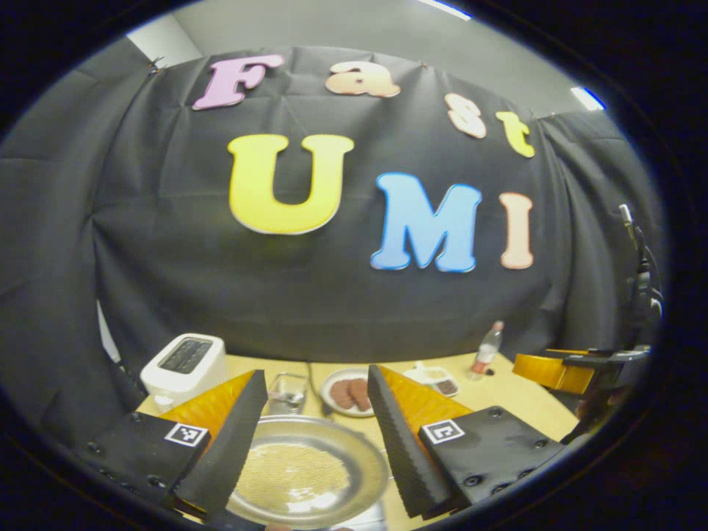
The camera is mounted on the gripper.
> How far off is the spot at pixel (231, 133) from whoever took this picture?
0.455 m
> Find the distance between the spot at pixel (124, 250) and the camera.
0.445 m
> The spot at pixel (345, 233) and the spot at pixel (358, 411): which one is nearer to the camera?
the spot at pixel (358, 411)
